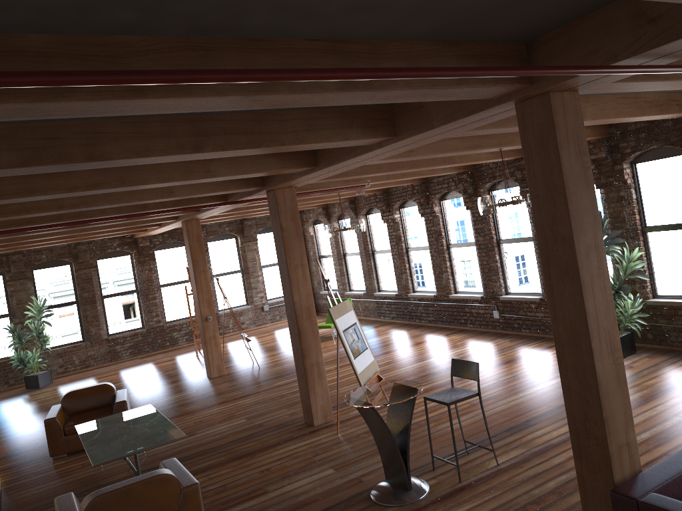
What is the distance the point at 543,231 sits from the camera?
3.90 metres

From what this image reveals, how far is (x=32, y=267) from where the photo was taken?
46.8 feet

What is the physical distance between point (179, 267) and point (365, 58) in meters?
14.1

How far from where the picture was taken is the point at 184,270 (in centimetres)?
1627

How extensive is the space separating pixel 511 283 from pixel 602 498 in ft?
24.3

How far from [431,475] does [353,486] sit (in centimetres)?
74

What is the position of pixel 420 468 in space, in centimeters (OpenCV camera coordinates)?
(78, 235, 578)

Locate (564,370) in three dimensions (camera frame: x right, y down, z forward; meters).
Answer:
(1.48, 0.95, 3.92)

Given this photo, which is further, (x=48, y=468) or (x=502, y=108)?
(x=48, y=468)

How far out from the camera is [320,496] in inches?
217

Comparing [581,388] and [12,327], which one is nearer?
[581,388]

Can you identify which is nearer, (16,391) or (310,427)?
(310,427)

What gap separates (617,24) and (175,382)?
10.5 meters

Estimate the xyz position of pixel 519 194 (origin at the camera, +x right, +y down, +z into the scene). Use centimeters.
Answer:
(221, -42, 730)

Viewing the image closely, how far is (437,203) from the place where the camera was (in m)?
12.4

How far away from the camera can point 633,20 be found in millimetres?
3043

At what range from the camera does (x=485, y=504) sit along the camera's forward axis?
16.0 feet

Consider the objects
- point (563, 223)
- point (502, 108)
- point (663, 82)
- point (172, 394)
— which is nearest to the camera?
point (563, 223)

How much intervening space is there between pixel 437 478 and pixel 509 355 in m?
4.31

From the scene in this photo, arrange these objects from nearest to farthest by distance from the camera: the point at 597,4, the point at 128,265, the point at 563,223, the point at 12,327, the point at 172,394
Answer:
1. the point at 597,4
2. the point at 563,223
3. the point at 172,394
4. the point at 12,327
5. the point at 128,265

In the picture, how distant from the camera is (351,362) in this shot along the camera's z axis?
21.8ft

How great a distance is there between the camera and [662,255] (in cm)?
840

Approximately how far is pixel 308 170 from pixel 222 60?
147 inches
